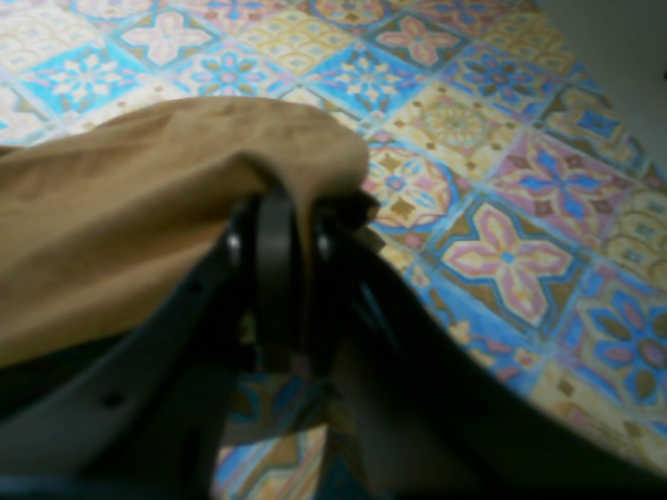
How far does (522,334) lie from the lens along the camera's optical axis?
249mm

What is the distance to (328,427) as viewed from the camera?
0.669 feet

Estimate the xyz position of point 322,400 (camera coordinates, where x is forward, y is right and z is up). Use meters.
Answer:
(0.211, -0.006, -0.075)

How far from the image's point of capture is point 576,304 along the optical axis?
0.266 metres

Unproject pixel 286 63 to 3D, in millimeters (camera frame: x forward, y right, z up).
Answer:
(375, -43, 166)

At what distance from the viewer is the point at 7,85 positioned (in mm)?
316

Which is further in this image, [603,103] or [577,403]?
[603,103]

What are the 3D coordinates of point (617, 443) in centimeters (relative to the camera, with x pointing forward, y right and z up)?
(22.3, 13.9, -9.6)

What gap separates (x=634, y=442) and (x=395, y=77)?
309 millimetres

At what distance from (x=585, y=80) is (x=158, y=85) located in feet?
1.265

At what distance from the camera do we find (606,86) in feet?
1.362

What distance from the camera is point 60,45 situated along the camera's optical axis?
13.96 inches

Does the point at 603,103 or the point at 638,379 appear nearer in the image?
the point at 638,379

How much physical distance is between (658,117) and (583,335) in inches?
10.05

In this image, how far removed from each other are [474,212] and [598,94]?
212 millimetres

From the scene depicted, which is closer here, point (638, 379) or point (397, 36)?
point (638, 379)

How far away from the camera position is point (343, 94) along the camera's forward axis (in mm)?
357

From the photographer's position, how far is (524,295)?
26.4 centimetres

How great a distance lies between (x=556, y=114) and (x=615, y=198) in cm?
9.5

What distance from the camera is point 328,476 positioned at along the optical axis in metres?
0.192

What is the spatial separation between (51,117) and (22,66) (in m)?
0.082
